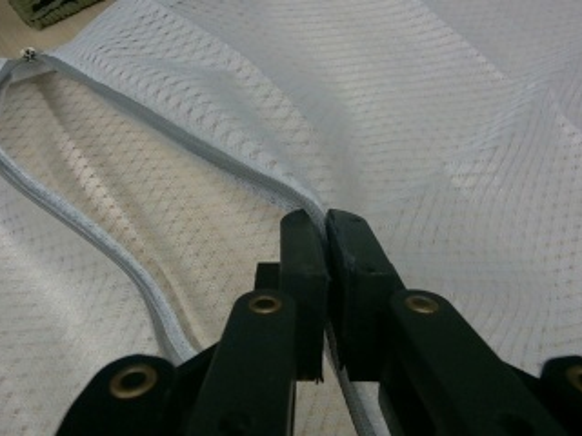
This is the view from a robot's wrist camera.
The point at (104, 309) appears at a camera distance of 0.167 m.
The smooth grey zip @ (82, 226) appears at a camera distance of 0.181 m.
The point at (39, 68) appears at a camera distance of 0.204 m.
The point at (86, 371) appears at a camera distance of 0.160 m.
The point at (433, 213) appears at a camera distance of 0.195 m.
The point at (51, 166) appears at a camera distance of 0.193 m.
